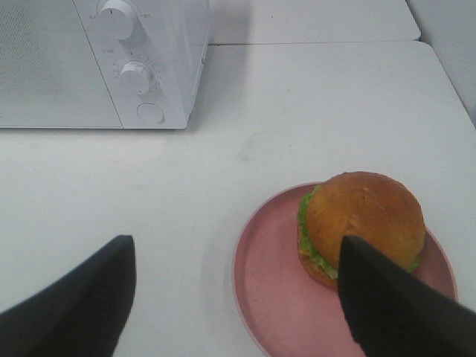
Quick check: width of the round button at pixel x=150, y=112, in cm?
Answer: 3.6 cm
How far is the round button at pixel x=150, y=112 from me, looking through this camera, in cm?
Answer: 50.5 cm
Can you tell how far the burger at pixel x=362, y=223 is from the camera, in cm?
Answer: 32.0 cm
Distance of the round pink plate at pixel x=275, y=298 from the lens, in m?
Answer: 0.369 m
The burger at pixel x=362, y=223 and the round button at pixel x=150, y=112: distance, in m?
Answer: 0.315 m
